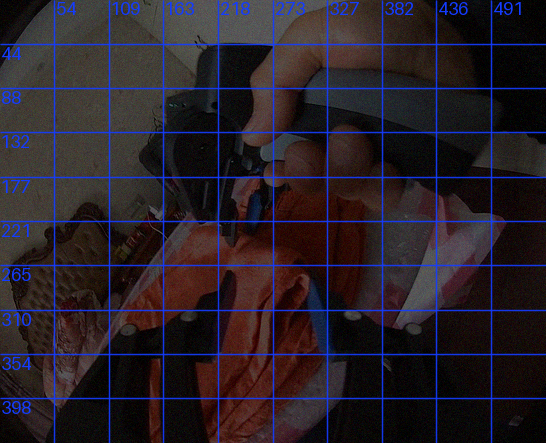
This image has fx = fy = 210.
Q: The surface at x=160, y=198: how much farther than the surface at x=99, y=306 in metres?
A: 0.47
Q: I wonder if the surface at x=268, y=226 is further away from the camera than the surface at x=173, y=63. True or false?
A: False.
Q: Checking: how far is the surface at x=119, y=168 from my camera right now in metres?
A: 1.27
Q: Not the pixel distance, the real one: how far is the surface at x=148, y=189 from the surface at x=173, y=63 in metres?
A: 1.20
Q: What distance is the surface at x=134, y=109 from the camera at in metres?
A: 1.25
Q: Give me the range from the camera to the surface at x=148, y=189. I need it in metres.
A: 1.43
